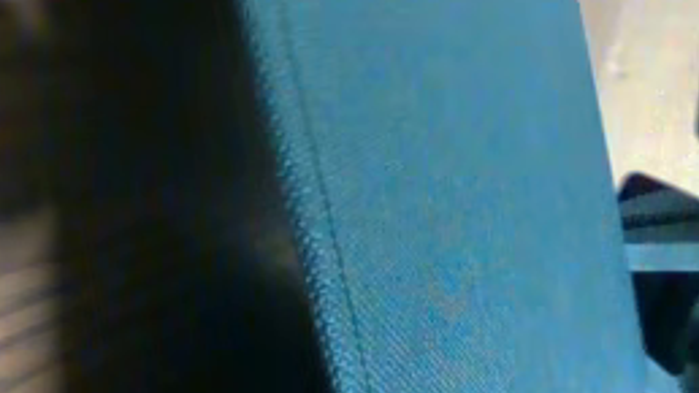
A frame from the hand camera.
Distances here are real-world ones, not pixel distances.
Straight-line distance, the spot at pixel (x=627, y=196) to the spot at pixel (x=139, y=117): 22.7 centimetres.
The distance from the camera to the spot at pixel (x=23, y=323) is 11.7 centimetres.
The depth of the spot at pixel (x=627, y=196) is 31.7 centimetres.
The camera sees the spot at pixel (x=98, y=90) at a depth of 11.8 centimetres.
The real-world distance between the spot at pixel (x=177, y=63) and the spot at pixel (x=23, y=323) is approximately 4.6 centimetres.
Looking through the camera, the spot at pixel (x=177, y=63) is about 13.5 centimetres away.
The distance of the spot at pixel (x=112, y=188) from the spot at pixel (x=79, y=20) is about 2.8 centimetres.
